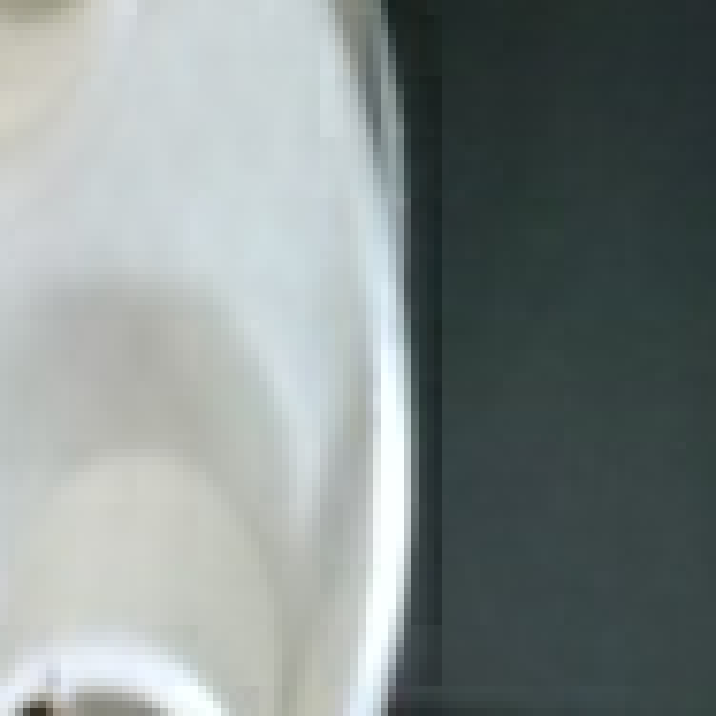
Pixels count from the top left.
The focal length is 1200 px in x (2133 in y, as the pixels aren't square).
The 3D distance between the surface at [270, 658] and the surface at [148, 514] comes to 16 millimeters.
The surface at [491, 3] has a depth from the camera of 134 millimeters.
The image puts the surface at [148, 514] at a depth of 134 millimeters.
